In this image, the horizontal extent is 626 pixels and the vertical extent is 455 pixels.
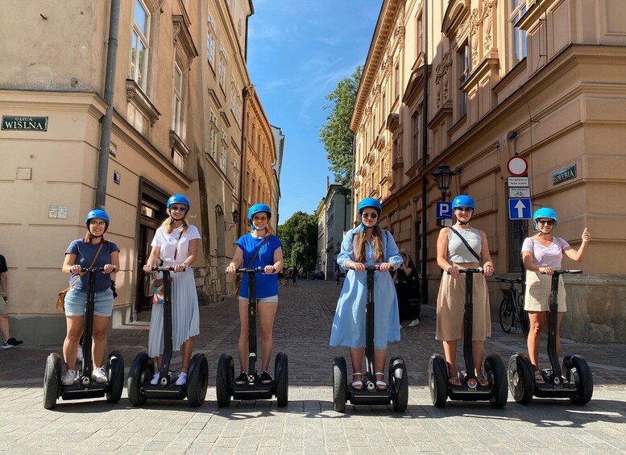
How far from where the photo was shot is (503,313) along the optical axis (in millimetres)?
10570

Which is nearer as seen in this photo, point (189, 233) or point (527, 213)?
point (189, 233)

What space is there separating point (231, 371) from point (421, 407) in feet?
5.45

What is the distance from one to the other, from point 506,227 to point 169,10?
31.4ft

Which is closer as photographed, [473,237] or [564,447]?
[564,447]

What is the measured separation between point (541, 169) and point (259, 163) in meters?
27.1

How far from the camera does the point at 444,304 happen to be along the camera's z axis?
4.62m

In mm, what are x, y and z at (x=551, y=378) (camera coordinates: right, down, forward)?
(2084, 1316, 4625)

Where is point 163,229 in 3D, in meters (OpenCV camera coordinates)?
(-1.34, 0.02, 4.76)

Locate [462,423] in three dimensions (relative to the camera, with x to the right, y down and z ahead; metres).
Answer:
(1.14, 1.50, 4.04)

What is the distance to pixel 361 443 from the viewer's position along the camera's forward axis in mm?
3551

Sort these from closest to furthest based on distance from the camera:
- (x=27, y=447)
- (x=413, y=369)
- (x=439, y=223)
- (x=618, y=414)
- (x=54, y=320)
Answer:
(x=27, y=447) < (x=618, y=414) < (x=413, y=369) < (x=54, y=320) < (x=439, y=223)

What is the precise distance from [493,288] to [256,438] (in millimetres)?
9725

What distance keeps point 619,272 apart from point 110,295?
772cm

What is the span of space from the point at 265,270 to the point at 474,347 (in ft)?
6.28

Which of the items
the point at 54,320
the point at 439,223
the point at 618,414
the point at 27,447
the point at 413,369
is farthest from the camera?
the point at 439,223

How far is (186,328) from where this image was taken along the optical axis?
15.5 feet

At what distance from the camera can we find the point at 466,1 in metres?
15.0

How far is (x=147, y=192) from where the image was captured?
11.5 meters

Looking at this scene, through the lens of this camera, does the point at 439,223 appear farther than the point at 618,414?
Yes

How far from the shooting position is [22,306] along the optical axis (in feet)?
25.3

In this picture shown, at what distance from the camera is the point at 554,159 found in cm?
970

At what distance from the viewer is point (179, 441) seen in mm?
3570
